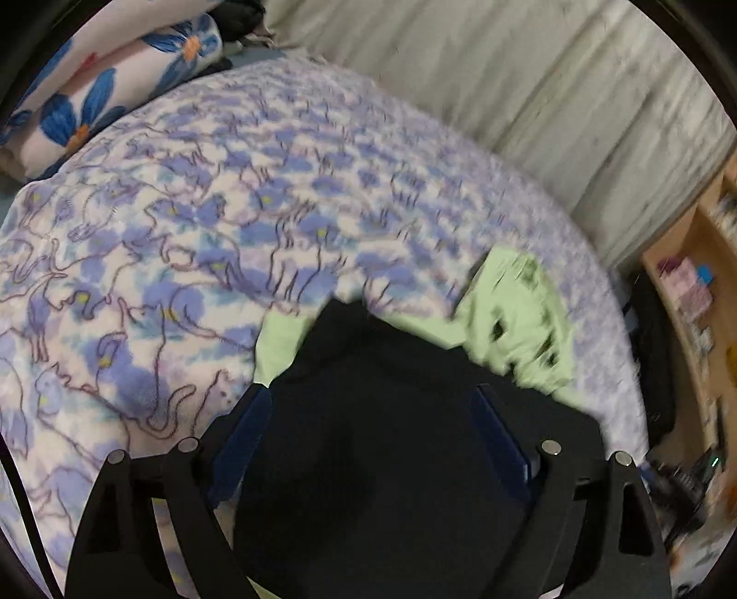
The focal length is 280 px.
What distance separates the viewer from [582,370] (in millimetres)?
442

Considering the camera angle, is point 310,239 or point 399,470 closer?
point 399,470

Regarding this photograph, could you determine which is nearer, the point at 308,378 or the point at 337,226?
the point at 308,378

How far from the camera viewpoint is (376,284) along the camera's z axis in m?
0.317

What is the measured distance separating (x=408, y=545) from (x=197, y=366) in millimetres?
213

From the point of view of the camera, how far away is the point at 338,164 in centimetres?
40.7

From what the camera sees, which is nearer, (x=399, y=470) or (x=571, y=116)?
(x=399, y=470)

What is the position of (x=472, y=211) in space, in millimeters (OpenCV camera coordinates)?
(207, -197, 506)

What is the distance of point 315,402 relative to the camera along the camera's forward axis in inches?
8.21

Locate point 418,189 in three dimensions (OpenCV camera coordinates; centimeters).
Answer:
(9.0, -21.6, 46.1)

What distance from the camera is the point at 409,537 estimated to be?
0.539 feet

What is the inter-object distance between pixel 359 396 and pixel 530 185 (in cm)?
109.3

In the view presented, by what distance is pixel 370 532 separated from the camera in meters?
0.160

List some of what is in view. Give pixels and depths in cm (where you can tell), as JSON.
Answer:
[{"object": "pale curtain", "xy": [507, 69]}, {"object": "wooden bookshelf", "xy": [700, 300]}, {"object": "purple cat-print blanket", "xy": [207, 231], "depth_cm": 25.7}]

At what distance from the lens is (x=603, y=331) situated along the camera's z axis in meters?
0.592

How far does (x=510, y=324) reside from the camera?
37.3 centimetres

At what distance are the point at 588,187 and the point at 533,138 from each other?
0.399 metres

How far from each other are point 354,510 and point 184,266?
25.2 cm
